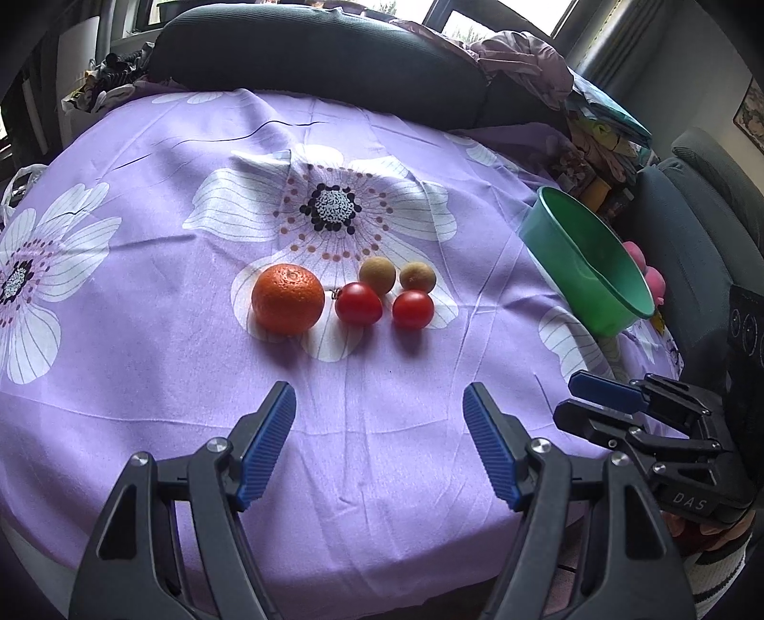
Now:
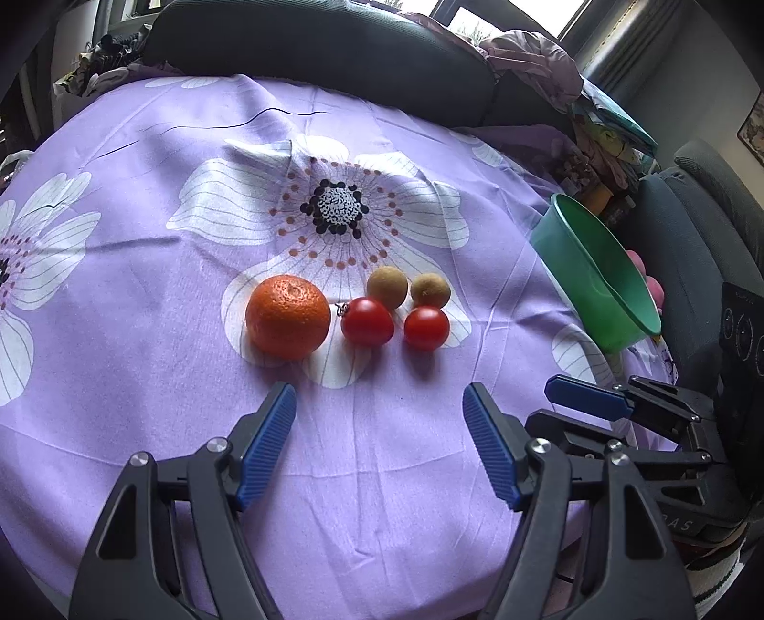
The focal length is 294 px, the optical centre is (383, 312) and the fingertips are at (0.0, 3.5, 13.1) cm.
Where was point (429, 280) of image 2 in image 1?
[415, 267]
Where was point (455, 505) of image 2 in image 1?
[438, 467]
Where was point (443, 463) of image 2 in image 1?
[428, 429]
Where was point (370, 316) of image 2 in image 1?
[360, 299]
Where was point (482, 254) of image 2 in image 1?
[469, 245]
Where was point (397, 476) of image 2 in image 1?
[384, 438]
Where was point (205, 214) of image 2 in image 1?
[216, 216]
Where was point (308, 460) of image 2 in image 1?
[302, 420]
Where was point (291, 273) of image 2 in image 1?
[291, 263]
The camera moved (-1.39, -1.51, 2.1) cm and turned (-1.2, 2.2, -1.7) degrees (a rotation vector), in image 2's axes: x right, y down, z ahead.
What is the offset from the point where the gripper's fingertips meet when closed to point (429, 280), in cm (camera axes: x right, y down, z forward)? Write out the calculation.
Same point in image 1: (415, 267)
Lens distortion: small
With the camera's turn undone = (415, 267) rotated by (1.2, -2.2, 1.7) degrees = (405, 262)
Shift in x = 405 - 429 = -24 px
Pixels from centre = 405 - 383 = 22 px
Depth = (focal length * move right - pixels from centre * move ahead) / shift = (294 * (-1.39) - 22 * 2.1) / (-24) = (-408.66 - 46.2) / (-24) = -454.86 / (-24) = 19.0 cm
Right of the camera = (x - centre x) * depth / focal length = (429 - 383) * 19.0 / 294 = 3.0 cm
Down from the camera = (y - centre y) * depth / focal length = (280 - 312) * 19.0 / 294 = -2.1 cm
From the fingertips = (right, down, depth) - fingertips = (3.0, -2.1, 19.0) - (0.0, 3.5, 13.1) = (3.0, -5.6, 5.9) cm
Between the fingers? no
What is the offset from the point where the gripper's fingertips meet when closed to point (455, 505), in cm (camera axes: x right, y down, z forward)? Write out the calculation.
Same point in image 1: (438, 467)
Lens distortion: too large to triangulate
Estimated depth: about 11.5 cm
Right of the camera: about 3.4 cm
Down from the camera: about 9.2 cm
From the fingertips = (right, down, depth) - fingertips = (3.4, 9.2, 11.5) - (0.0, 3.5, 13.1) = (3.4, 5.7, -1.6) cm
Between the fingers? no
